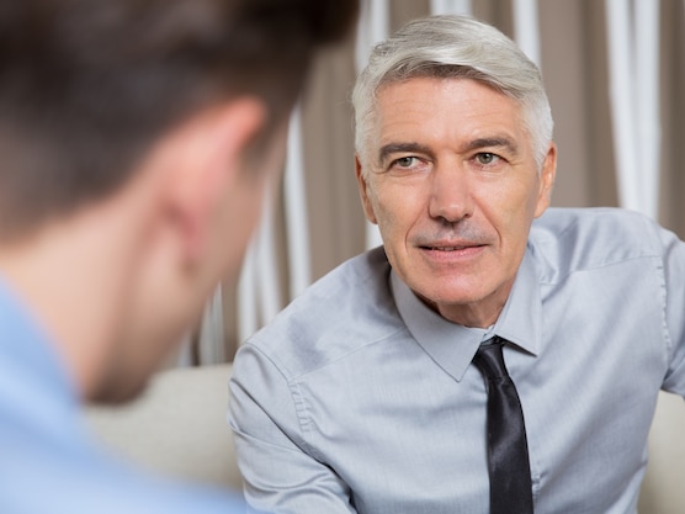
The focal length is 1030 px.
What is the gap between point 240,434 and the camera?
1519 mm

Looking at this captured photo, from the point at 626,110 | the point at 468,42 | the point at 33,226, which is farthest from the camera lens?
the point at 626,110

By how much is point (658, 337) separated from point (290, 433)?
591mm

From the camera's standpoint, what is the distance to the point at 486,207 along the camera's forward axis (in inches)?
57.7

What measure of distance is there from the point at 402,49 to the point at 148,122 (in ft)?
3.32

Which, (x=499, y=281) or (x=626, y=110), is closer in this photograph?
(x=499, y=281)

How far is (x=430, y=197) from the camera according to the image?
1.46 metres

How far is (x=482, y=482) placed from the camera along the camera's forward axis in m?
1.48

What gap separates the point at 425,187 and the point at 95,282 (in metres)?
1.01

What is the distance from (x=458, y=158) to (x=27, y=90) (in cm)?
101

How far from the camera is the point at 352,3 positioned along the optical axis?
0.58m

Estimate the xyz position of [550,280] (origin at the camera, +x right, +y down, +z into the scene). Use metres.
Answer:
(0.33, 0.04, 1.63)

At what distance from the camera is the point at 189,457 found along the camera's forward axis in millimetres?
2083

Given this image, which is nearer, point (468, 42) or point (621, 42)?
point (468, 42)

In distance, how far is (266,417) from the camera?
4.89ft

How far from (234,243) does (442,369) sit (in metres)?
0.97

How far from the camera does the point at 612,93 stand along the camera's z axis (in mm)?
2248

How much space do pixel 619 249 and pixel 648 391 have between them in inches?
9.0

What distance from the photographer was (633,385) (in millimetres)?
1591

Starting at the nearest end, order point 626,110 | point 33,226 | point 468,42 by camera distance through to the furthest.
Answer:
point 33,226 < point 468,42 < point 626,110

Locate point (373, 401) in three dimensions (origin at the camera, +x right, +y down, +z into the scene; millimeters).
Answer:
(46, 212, 1511)

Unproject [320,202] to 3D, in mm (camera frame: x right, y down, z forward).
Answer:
(-53, -132, 2504)
